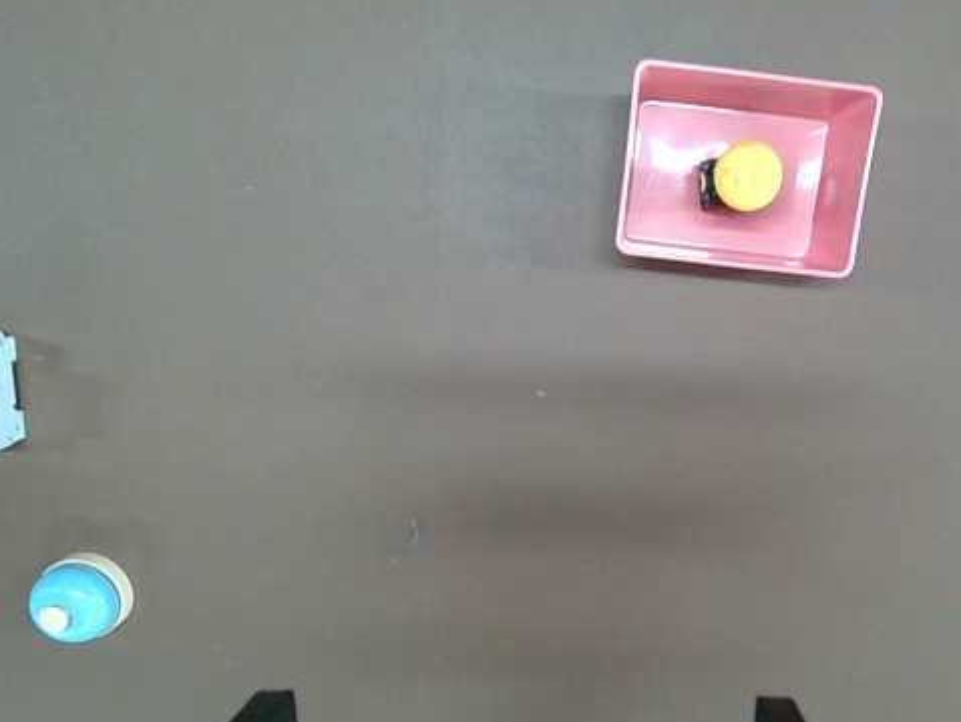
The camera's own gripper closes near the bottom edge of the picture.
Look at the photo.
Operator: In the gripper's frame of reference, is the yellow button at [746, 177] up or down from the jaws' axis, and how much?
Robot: 17.2 cm up
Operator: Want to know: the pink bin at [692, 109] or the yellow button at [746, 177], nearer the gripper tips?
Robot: yellow button
